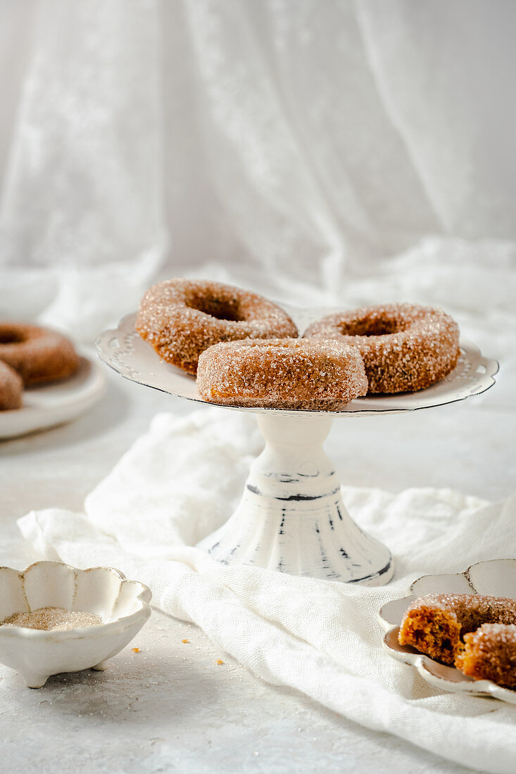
Input: The length of the white ceramic plate at (182, 385) is what? No need to be exact.
Output: I'd say 20 cm.
Input: Before the grasp: does the white cake stand fit within a 30 cm grip aperture? Return a boolean.
Output: True
Input: How long is it, the sugar-coated donut at (282, 373)? No need to be exact.
Output: 8 cm end to end.
Input: What's the distance to the sugar-coated donut at (282, 373) from the camera position? No need to be exact.
Output: 62 cm or so.
